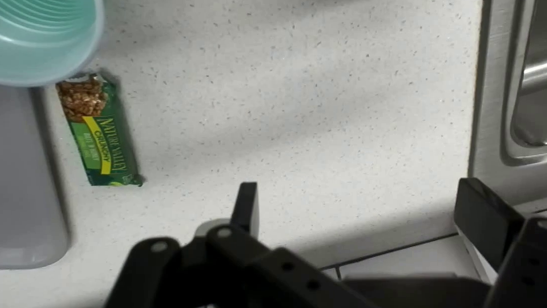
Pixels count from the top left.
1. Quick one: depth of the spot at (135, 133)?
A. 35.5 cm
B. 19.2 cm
A.
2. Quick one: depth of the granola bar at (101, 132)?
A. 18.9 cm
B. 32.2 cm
B.
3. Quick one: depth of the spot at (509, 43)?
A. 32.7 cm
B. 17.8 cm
A.
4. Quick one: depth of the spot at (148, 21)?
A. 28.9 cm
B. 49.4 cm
A.
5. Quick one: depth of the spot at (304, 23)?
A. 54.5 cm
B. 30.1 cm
B.
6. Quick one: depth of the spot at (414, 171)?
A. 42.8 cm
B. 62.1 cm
A.
